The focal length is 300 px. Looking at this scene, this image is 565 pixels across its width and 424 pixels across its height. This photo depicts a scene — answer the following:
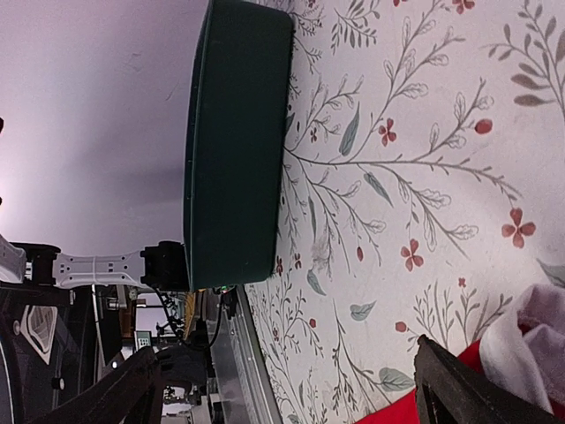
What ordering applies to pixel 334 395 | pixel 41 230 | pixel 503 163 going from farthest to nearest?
1. pixel 41 230
2. pixel 334 395
3. pixel 503 163

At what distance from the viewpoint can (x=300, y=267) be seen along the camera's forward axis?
243 mm

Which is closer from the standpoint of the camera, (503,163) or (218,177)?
(503,163)

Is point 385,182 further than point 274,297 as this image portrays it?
No

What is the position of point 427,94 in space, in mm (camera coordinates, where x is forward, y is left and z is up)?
(116, -63, 51)

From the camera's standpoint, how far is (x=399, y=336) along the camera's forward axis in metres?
0.131

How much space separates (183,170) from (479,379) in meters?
0.654

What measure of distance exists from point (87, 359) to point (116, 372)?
5.990 metres

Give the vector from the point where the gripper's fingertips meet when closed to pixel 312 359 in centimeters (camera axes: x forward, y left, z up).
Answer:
(12.5, -2.2, -6.5)

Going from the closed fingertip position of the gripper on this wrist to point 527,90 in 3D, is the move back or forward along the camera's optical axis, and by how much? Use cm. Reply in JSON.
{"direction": "back", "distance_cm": 2.2}

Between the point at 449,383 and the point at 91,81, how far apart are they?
25.81 inches

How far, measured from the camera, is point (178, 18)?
0.457 m

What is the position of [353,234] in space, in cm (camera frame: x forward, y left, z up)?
(17.3, -4.1, -1.4)

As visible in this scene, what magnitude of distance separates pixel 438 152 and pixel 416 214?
0.096 feet

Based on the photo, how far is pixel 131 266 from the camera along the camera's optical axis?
476 millimetres

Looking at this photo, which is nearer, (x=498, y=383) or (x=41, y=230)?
(x=498, y=383)

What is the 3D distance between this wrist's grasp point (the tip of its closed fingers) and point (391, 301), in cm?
7.0

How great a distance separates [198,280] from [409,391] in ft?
0.688

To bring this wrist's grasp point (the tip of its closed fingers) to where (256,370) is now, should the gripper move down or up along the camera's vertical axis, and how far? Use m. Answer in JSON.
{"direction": "down", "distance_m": 0.168}

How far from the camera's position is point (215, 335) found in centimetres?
72.9

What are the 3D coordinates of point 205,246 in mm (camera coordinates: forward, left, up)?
(266, 71, -33)

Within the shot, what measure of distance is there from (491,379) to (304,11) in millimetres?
295

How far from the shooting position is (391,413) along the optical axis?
0.124 metres

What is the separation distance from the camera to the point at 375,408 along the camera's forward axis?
14.0cm

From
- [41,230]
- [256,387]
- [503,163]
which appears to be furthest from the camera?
[41,230]

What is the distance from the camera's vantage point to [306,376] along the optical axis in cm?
22.7

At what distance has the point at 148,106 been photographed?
1.759 ft
